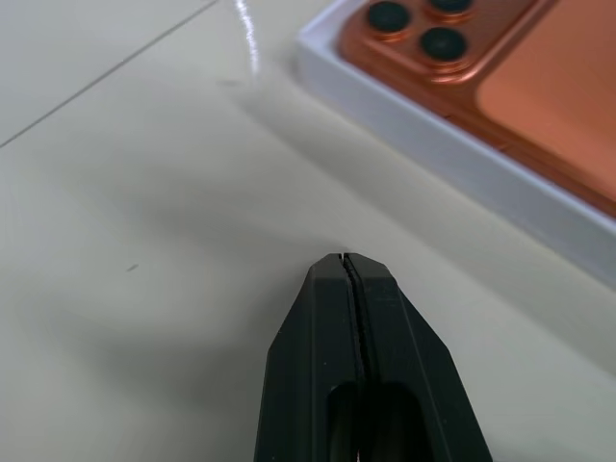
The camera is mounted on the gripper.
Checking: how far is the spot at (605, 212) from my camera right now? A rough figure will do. Estimated at 9 centimeters.
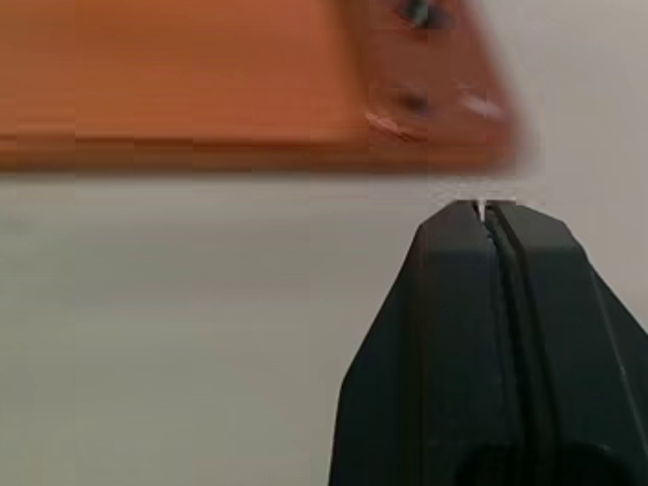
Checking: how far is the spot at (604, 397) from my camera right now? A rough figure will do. Estimated at 6 centimeters.
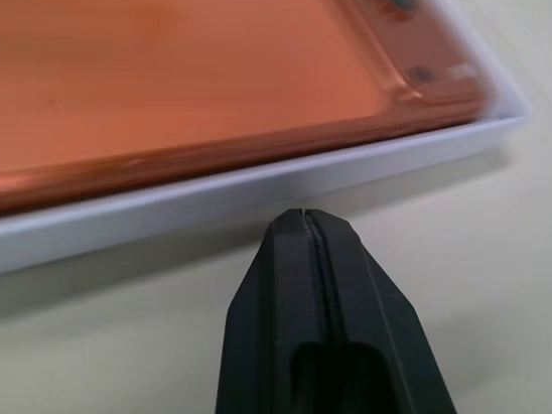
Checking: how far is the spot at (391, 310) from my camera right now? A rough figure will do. Estimated at 6 centimeters.
